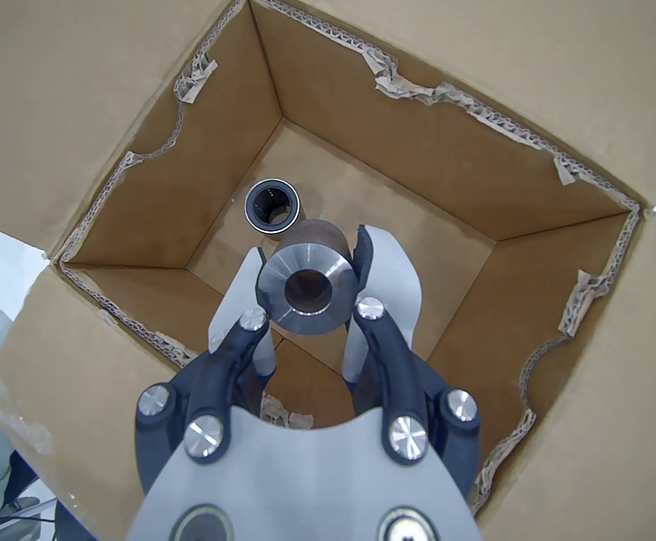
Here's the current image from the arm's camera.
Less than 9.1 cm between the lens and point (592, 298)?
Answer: No.
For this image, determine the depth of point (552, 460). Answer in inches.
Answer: 5.9 in.
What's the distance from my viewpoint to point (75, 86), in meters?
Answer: 0.135 m.
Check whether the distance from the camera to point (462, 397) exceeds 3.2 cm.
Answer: Yes.
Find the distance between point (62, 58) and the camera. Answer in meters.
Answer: 0.127 m.
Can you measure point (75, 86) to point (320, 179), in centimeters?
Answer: 22.0 cm.
